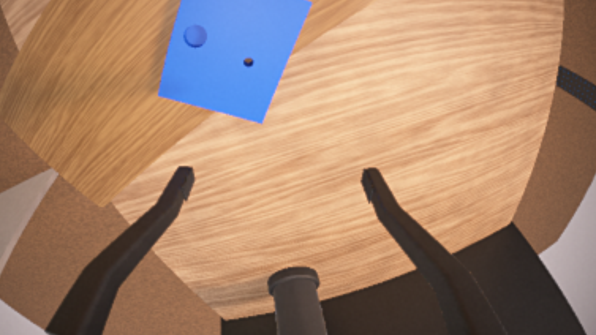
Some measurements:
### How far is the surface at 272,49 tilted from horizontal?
About 0°.

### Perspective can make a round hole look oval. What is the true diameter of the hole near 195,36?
About 2.0 cm.

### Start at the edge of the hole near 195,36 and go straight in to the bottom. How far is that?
About 1.0 cm.

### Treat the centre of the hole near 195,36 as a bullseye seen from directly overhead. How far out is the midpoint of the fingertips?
About 7.4 cm.

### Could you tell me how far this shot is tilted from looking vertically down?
About 38°.

